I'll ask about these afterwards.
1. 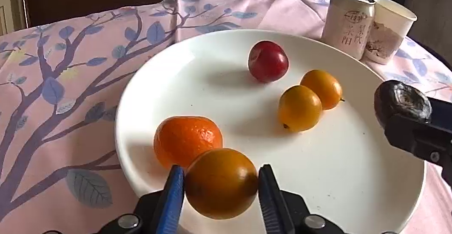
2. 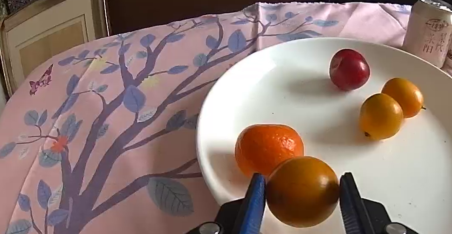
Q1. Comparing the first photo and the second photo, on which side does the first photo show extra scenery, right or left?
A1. right

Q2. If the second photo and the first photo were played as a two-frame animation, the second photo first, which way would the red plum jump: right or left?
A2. left

